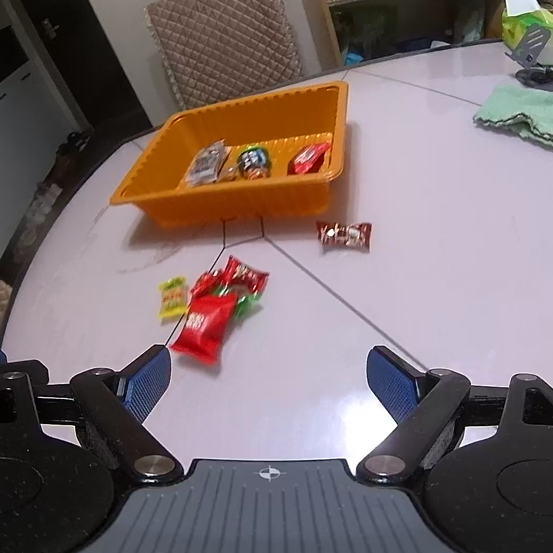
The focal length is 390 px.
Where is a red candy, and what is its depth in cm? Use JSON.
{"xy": [201, 336], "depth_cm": 32.6}
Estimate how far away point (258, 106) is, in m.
0.525
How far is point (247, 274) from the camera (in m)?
0.364
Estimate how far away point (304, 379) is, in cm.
30.1
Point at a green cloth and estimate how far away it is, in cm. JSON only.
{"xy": [537, 116], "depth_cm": 38.5}
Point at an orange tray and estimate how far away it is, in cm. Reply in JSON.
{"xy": [289, 120], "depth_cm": 52.5}
